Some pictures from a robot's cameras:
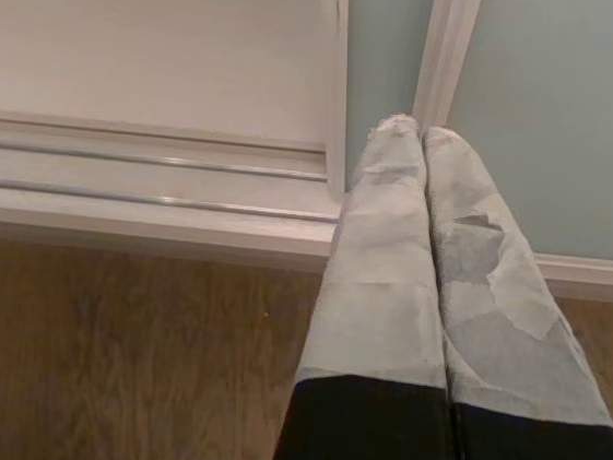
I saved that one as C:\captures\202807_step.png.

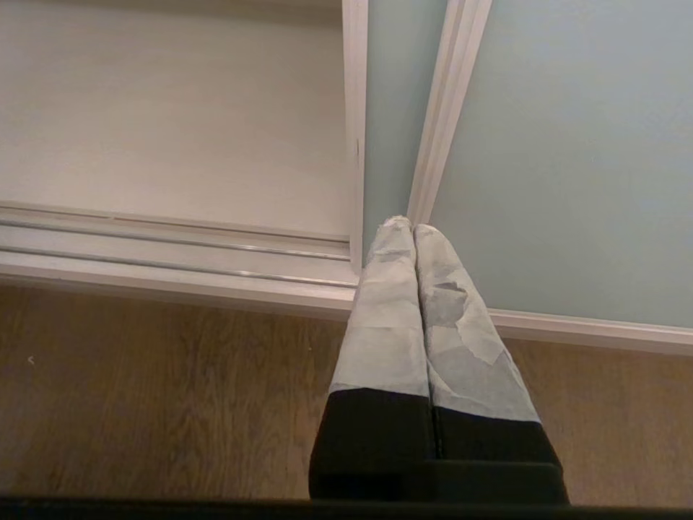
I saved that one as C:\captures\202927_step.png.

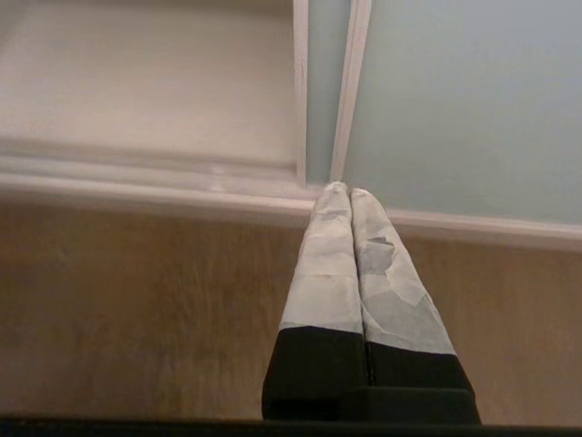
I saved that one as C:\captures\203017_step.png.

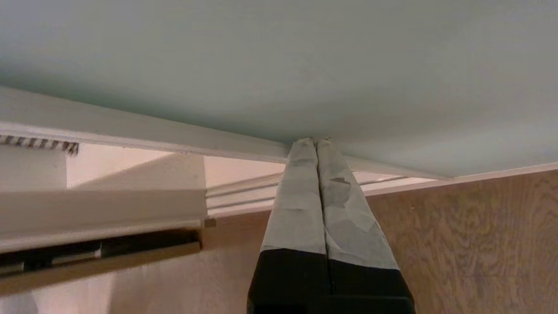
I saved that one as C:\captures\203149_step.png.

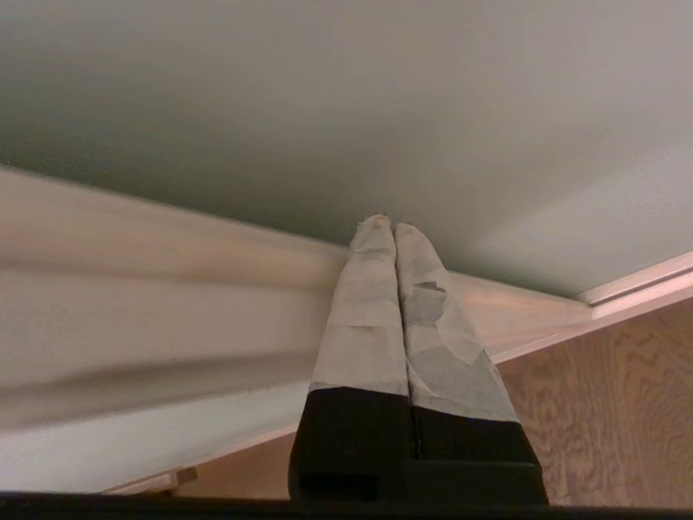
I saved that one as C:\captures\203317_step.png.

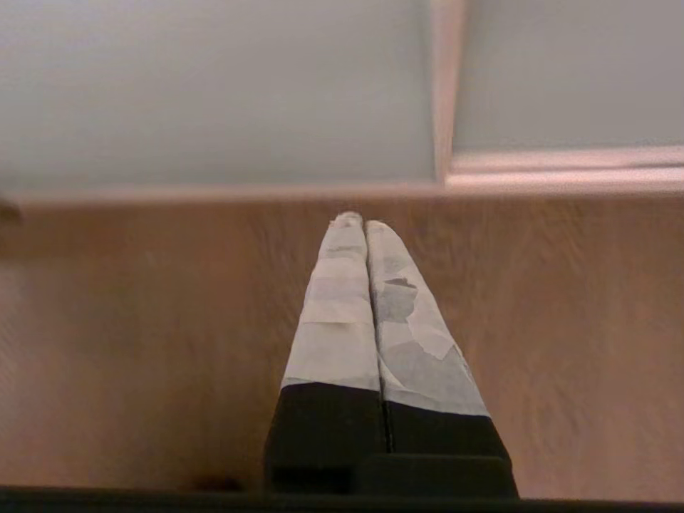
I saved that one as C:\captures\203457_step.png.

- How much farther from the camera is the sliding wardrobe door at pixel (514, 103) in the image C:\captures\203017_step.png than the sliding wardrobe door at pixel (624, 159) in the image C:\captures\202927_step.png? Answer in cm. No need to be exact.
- 15 cm.
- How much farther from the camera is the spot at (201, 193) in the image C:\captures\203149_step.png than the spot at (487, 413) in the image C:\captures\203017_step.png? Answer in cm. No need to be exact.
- 45 cm.
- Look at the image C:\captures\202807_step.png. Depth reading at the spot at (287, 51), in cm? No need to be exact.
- 73 cm.
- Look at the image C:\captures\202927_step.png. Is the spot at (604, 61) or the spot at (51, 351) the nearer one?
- The spot at (604, 61).
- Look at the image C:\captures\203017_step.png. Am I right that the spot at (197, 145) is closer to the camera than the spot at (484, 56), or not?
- No.
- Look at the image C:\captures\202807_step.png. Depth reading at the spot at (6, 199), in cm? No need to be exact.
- 69 cm.
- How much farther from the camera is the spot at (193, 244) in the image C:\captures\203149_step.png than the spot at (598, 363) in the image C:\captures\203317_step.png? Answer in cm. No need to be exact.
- 46 cm.
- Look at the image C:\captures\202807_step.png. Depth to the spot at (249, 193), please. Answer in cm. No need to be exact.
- 69 cm.
